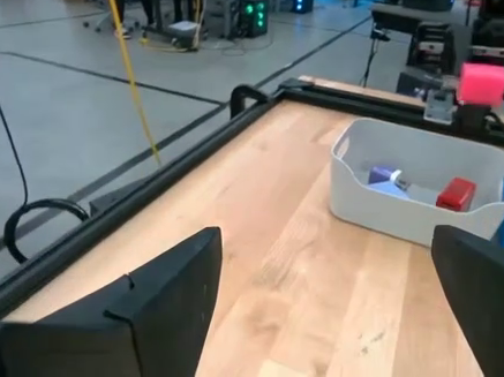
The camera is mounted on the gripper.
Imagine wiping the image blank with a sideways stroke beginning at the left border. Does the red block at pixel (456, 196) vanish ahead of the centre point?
no
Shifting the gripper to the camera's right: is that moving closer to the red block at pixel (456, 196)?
yes
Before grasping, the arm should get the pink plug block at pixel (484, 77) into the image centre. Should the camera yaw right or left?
right
